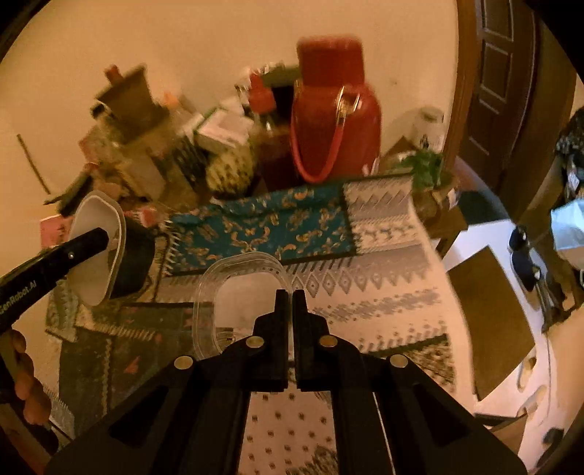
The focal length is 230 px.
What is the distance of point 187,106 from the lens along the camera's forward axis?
442mm

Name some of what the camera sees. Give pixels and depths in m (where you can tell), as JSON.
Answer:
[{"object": "clear lid", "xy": [234, 289]}, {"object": "bench", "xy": [383, 278], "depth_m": 0.213}, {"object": "brown mat", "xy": [493, 329]}]

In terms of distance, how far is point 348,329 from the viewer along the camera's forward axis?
0.637ft

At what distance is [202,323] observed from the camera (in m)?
0.222

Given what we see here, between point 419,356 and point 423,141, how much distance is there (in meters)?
0.531

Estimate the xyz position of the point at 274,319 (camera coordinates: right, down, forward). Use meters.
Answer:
(-0.005, 0.035, 0.097)

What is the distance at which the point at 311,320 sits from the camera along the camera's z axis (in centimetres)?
9.4

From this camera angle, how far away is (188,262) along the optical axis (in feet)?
0.907

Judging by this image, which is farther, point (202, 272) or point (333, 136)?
point (202, 272)

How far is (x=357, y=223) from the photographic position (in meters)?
0.256

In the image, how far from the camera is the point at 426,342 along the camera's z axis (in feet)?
0.545

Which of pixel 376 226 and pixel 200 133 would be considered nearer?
pixel 376 226

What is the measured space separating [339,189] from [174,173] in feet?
0.794

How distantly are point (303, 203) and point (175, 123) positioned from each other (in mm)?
224

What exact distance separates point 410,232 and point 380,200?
53mm

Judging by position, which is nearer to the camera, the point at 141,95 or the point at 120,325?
the point at 141,95

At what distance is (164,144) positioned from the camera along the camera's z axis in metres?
0.256

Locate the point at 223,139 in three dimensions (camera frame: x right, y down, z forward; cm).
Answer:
(-10.4, -17.0, 33.4)
